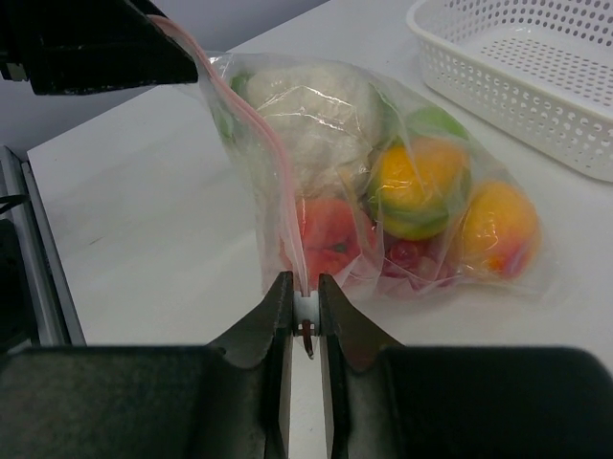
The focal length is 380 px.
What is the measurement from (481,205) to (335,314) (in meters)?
0.18

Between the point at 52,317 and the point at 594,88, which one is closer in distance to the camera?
the point at 52,317

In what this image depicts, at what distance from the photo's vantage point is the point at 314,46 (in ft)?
2.06

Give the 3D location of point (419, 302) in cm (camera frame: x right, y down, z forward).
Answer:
(9.2, 5.8, 31.7)

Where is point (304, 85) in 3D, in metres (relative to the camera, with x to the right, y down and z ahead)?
(-0.004, -0.090, 0.226)

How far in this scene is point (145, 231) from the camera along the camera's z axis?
427 millimetres

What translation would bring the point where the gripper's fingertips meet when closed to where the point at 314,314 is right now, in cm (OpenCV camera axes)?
(0.3, 0.7, -2.5)

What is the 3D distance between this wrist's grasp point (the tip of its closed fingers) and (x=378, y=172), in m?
0.11

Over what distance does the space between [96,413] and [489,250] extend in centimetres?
24.9

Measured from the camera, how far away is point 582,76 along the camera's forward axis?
452 mm

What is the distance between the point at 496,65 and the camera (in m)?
0.36

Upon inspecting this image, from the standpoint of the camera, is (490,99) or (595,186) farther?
(490,99)

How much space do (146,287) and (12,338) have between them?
130 millimetres

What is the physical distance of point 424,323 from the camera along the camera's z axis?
305 mm

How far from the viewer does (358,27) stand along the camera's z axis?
0.64 meters

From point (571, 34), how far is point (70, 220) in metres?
0.69

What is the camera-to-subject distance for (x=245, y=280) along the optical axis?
0.36 m

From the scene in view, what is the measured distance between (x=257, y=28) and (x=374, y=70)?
0.31 meters

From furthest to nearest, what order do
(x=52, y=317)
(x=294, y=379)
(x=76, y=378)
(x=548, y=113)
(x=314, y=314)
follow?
(x=52, y=317), (x=548, y=113), (x=294, y=379), (x=314, y=314), (x=76, y=378)

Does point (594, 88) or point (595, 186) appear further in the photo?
point (594, 88)

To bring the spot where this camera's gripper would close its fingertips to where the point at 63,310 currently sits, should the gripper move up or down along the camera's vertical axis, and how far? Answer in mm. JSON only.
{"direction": "down", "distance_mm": 60}

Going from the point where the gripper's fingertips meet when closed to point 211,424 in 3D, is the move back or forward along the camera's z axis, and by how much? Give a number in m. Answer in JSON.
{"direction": "back", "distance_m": 0.109}

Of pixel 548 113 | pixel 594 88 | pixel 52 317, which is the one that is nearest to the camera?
pixel 548 113

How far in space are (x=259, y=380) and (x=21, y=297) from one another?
44.6 centimetres

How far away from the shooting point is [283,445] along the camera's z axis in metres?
0.09

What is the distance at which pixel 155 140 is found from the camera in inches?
21.21

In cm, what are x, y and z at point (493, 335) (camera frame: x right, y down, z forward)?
(14.3, 7.9, 29.0)
